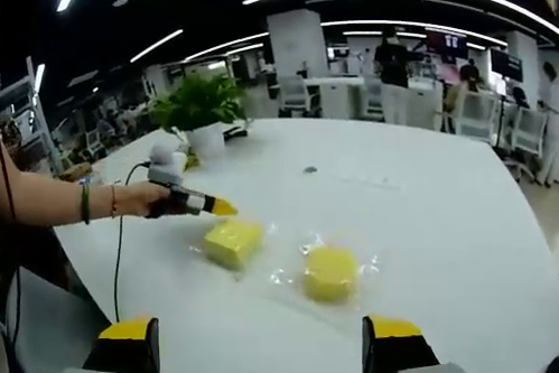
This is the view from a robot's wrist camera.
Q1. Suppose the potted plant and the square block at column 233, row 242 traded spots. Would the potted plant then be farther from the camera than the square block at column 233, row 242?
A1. no

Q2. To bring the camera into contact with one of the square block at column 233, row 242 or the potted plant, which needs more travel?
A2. the potted plant

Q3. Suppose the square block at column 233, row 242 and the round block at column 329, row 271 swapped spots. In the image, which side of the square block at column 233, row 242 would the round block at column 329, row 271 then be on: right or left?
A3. left

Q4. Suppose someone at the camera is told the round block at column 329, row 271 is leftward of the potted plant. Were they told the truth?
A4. no

